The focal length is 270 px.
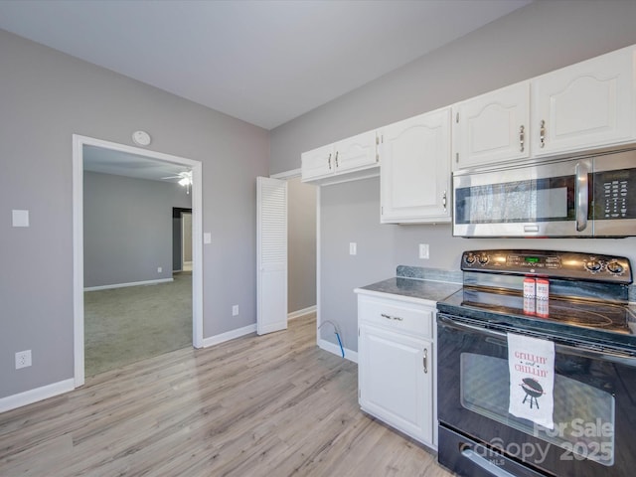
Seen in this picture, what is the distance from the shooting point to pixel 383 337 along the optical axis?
1.84 meters

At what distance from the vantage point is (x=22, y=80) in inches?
82.6

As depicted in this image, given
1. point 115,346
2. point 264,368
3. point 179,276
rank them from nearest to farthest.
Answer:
point 264,368 < point 115,346 < point 179,276

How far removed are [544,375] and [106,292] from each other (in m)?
7.49

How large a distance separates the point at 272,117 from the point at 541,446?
3702 millimetres

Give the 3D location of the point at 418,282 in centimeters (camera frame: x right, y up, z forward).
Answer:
(81, -35, 219)

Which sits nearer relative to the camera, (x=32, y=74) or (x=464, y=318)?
(x=464, y=318)

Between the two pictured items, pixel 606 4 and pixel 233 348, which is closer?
pixel 606 4

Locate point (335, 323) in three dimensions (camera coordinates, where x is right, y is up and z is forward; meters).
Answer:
(0.19, -0.95, 3.04)

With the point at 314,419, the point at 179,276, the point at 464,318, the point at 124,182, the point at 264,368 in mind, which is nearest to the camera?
the point at 464,318

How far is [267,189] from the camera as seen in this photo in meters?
3.63

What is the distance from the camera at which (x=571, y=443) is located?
1164 mm

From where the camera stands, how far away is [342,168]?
2.42 m

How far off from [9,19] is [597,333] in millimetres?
3898

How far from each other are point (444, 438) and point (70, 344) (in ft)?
9.63

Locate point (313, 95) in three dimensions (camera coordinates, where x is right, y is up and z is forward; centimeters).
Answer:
(-5, 155, 297)

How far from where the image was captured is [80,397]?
222 cm

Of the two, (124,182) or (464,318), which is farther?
(124,182)

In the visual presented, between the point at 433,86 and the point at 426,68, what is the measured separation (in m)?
0.19

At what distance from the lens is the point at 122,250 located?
6.73 metres

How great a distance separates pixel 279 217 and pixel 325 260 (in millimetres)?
1037

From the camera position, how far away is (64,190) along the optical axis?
2.29m

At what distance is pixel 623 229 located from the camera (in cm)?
132
